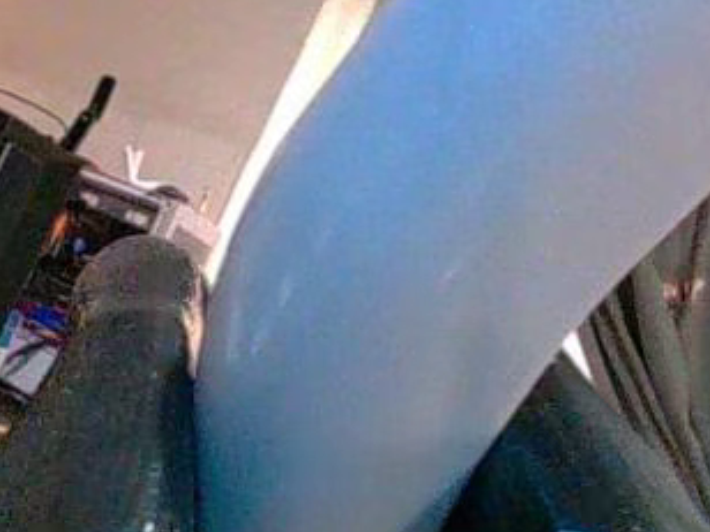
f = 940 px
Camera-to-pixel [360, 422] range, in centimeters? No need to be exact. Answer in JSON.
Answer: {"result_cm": 6}
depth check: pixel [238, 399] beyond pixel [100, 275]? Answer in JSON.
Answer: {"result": false}
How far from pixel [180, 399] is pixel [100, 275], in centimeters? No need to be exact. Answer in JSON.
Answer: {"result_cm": 3}
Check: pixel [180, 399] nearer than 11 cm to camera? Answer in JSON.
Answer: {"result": true}
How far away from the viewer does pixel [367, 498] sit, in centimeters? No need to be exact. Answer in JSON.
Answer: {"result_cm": 7}
